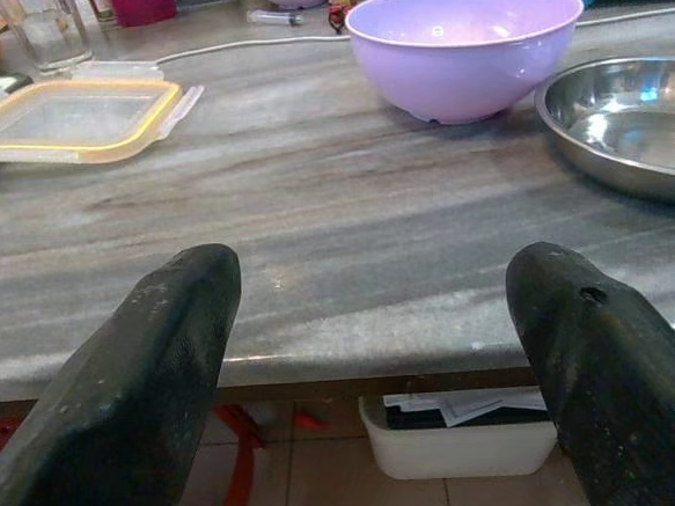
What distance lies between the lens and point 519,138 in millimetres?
268

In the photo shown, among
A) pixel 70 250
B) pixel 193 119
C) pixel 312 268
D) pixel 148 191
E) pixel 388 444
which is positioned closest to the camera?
pixel 312 268

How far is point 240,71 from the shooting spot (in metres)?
0.42

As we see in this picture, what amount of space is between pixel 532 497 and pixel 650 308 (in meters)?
0.86

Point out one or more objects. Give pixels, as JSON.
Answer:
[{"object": "bowl", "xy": [461, 42]}]

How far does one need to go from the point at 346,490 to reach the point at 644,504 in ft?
2.81

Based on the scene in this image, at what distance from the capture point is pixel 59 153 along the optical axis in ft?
0.94

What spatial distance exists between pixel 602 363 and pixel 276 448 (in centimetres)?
89.7

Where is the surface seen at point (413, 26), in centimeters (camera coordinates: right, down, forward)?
(5.6, -16.7, 34.1)

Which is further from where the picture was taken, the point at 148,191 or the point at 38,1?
the point at 38,1

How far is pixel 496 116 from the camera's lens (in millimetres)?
290

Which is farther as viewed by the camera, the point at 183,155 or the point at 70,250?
the point at 183,155

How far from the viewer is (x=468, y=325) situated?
178mm

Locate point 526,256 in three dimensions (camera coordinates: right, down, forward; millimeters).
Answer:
(39, 1, 96)

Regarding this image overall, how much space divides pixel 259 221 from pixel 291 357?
91mm

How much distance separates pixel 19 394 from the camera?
192 millimetres

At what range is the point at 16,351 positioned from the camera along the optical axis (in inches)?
7.74

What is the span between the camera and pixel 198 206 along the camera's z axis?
0.26 metres
